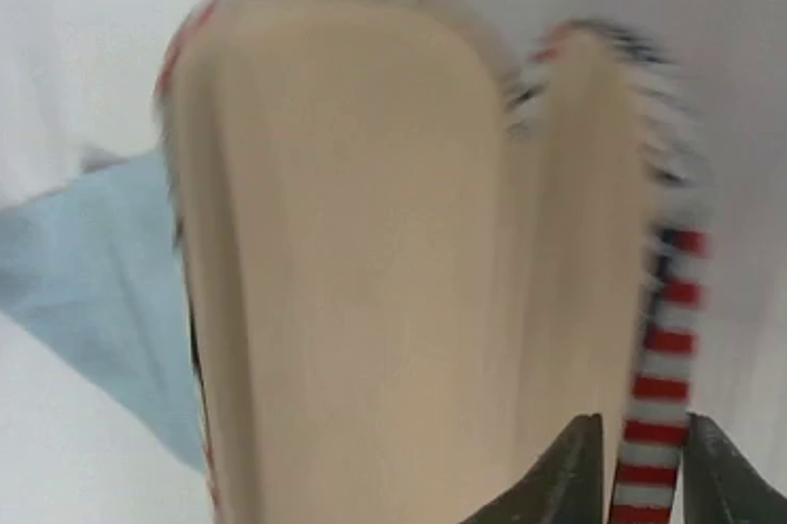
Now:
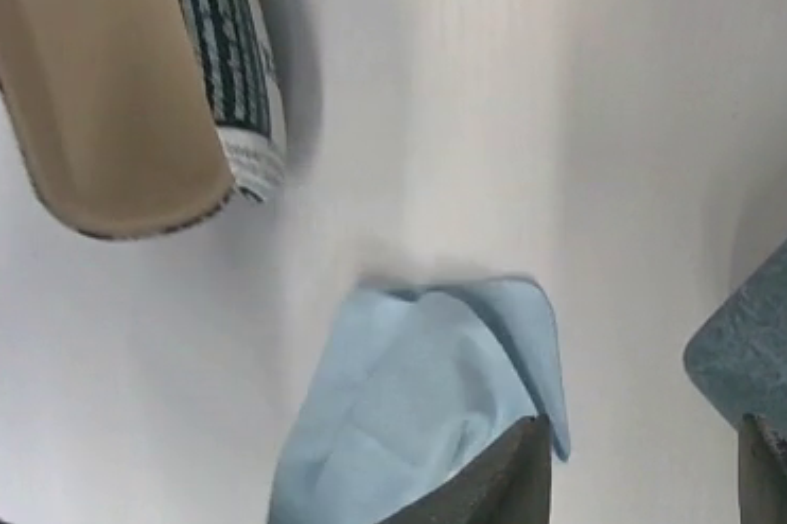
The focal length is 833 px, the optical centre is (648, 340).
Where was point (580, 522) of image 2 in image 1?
out of view
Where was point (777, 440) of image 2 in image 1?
on the gripper
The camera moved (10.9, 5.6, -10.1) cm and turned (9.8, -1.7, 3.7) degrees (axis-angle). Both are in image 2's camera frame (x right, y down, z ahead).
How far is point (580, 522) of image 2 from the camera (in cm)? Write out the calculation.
In image 1: out of view, so can't triangulate
Depth by eye ≈ 26.5 cm
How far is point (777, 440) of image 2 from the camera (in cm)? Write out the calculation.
In image 1: it moves with the camera, so can't triangulate
Depth by eye ≈ 12.6 cm
